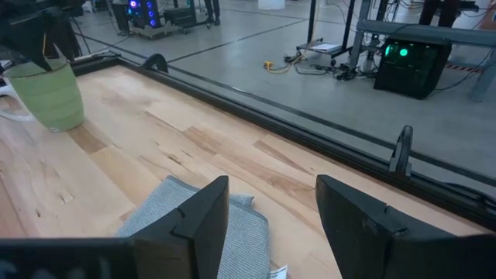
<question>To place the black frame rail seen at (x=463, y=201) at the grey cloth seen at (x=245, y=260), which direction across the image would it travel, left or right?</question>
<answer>left</answer>
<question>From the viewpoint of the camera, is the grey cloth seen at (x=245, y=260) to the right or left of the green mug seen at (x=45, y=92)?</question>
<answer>right</answer>
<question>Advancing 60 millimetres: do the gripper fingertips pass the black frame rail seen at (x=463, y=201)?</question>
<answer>no</answer>
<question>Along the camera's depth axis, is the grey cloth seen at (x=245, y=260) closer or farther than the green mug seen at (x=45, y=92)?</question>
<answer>closer</answer>
